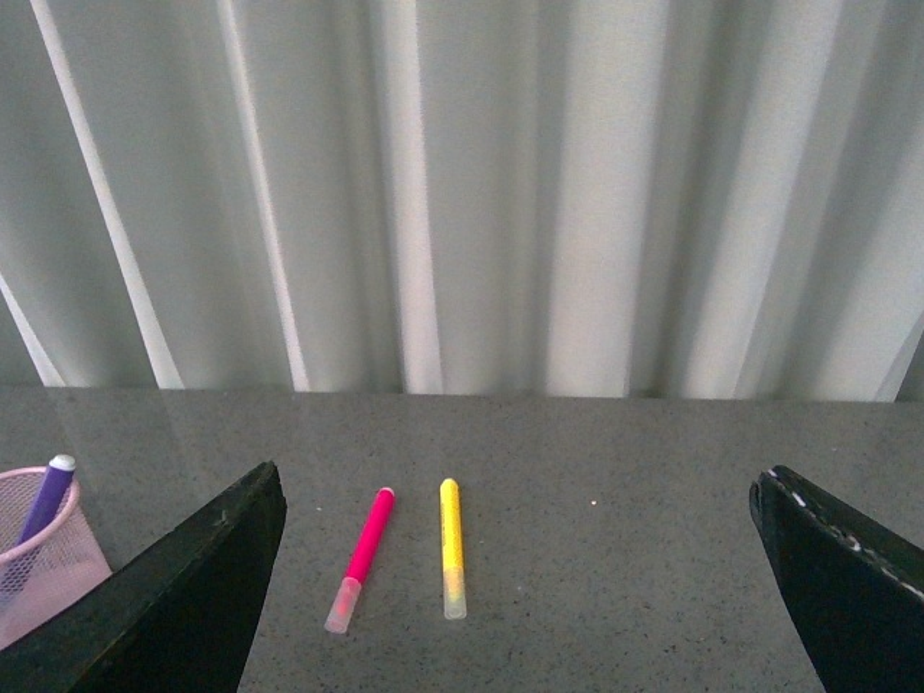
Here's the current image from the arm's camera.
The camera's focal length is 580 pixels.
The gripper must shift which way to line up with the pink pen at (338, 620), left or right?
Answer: Pretty sure it's left.
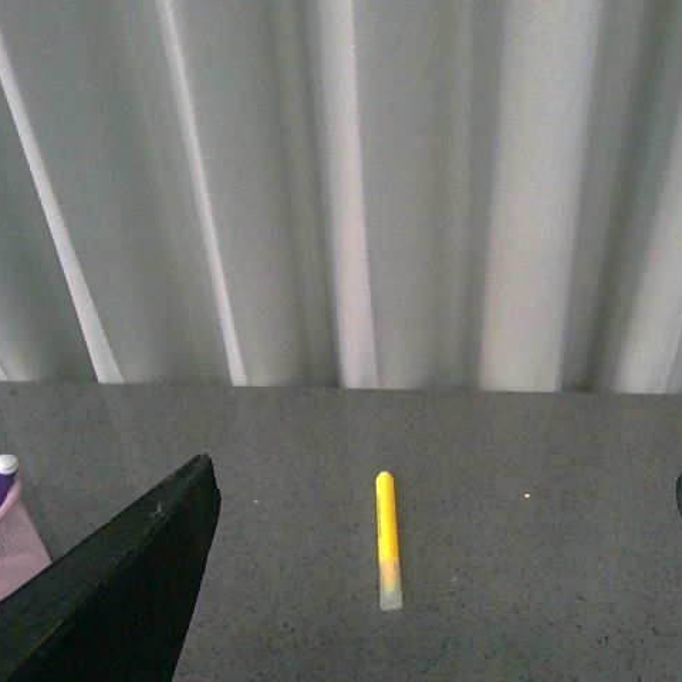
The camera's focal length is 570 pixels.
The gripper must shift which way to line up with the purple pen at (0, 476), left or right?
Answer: Pretty sure it's left.
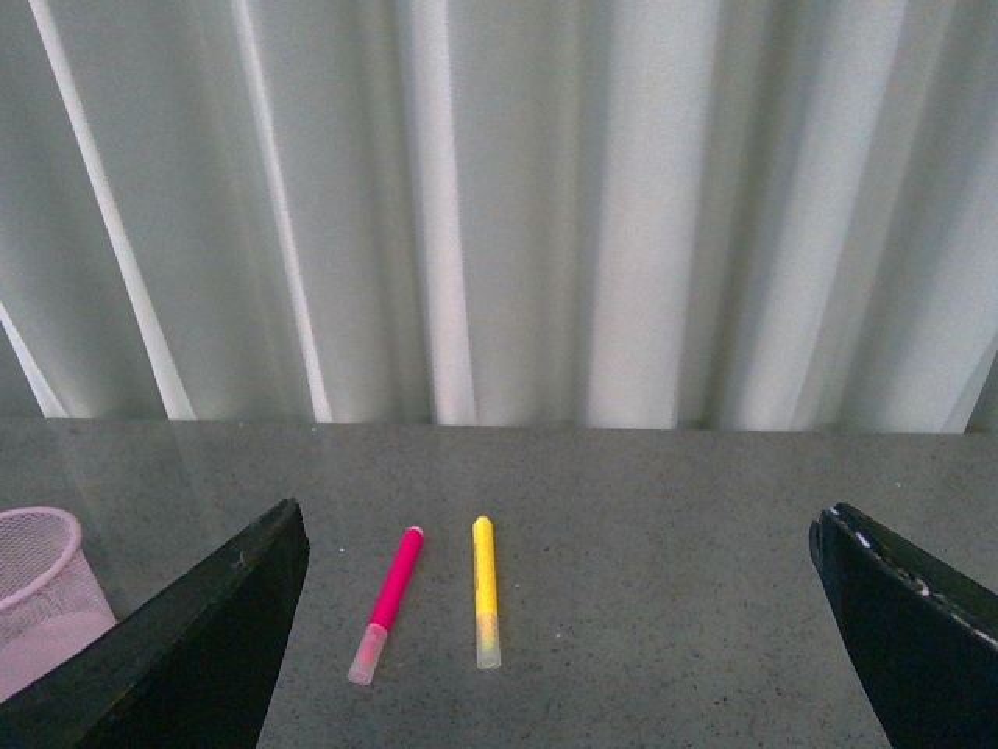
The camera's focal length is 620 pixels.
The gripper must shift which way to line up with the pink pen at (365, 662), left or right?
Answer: Pretty sure it's left.
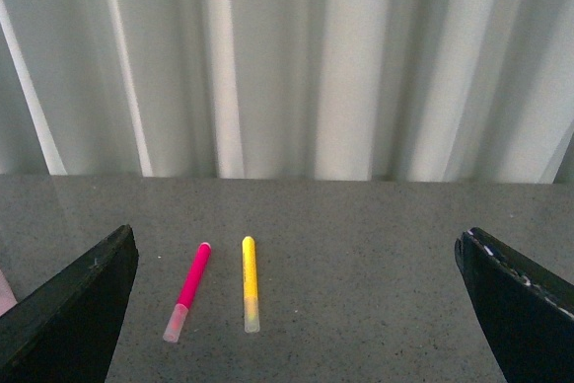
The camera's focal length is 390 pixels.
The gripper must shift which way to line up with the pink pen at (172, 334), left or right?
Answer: Pretty sure it's left.
